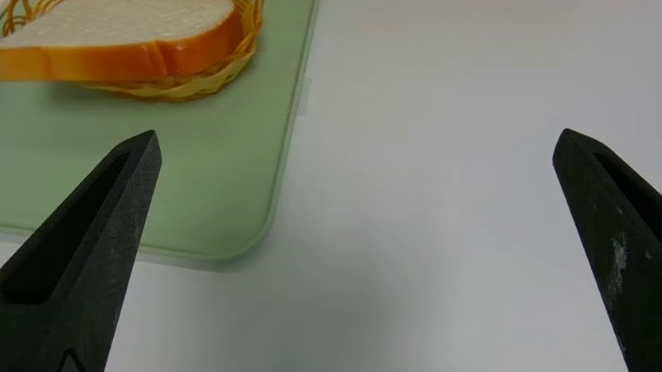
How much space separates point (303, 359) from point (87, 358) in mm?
214

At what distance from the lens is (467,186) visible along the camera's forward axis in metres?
0.31

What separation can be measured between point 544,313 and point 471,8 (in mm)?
215

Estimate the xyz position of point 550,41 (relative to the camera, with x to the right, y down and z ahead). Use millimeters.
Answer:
(148, -98, 352)

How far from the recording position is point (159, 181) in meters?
0.33

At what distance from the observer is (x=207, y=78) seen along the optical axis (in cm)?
31.2

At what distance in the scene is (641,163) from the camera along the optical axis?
0.31 meters

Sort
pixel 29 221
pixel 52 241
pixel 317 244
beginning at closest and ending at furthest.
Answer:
pixel 52 241
pixel 317 244
pixel 29 221

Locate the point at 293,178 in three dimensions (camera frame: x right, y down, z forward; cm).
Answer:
(-2.4, -0.5, 32.7)

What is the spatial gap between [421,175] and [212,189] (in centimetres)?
13.2

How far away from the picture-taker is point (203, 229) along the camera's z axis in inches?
12.49

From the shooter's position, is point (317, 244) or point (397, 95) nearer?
point (317, 244)

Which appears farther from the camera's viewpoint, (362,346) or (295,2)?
(295,2)

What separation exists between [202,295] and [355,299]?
0.09 meters

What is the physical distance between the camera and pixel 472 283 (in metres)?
0.29

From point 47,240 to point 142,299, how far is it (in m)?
0.24

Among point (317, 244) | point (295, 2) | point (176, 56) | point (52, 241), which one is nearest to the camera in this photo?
point (52, 241)

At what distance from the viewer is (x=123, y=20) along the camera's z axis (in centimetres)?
30.3

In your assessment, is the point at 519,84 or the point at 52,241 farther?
the point at 519,84

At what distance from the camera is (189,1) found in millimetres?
329

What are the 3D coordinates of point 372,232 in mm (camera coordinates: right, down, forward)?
(24, 28, 308)

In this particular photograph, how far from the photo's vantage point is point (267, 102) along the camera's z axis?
1.150ft

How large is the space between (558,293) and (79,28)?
310mm
